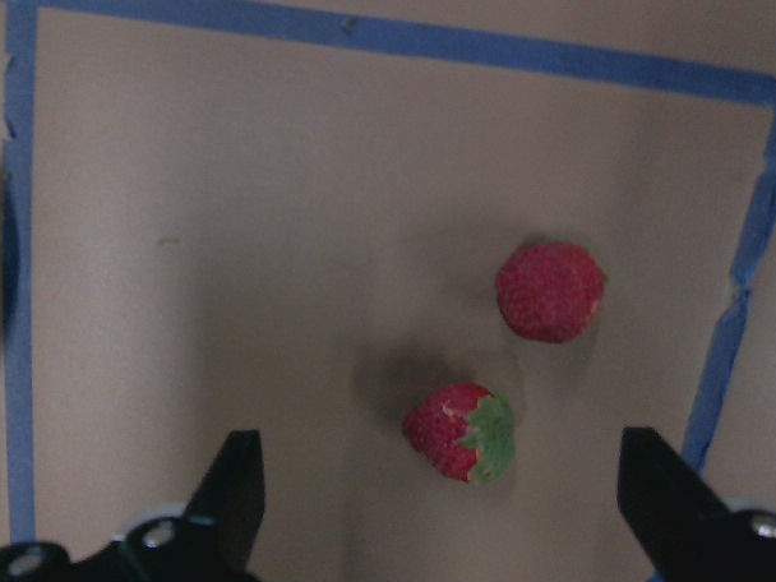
I need the approach-axis distance from the fingertips to the strawberry at <461, 426>.
Options: 1.1 in | 0.7 in
0.7 in
How far must I translate sideways so my jaws align with the strawberry at <461, 426>?
0.3 in to the right.
